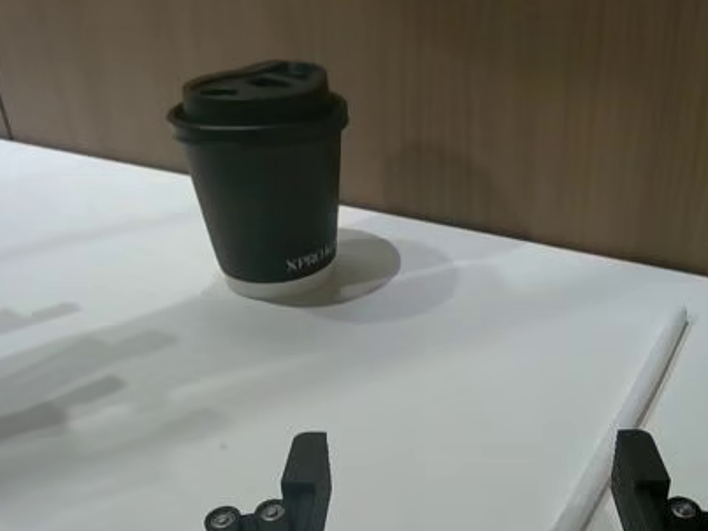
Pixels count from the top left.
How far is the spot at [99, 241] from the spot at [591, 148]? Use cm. 31.7cm.
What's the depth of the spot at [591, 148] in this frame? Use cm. 39.0cm.
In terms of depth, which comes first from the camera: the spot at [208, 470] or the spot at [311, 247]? The spot at [208, 470].
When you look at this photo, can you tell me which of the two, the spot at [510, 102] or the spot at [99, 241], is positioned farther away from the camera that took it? The spot at [99, 241].
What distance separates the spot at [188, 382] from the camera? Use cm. 32.9cm.
